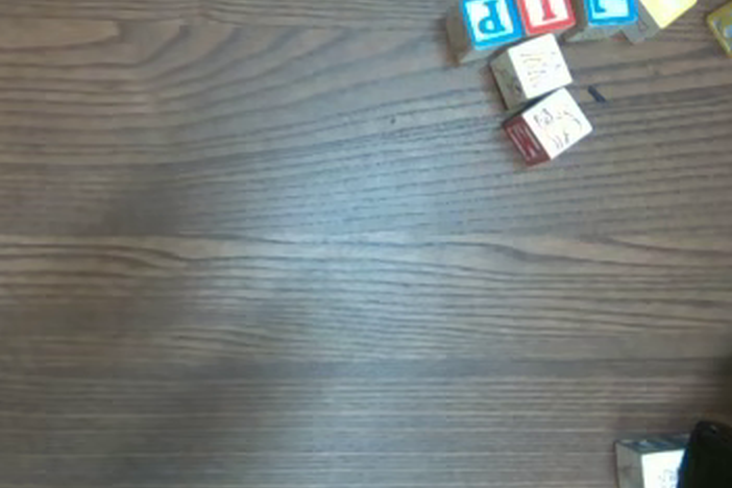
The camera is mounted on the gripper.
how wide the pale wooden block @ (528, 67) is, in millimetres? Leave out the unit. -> 37
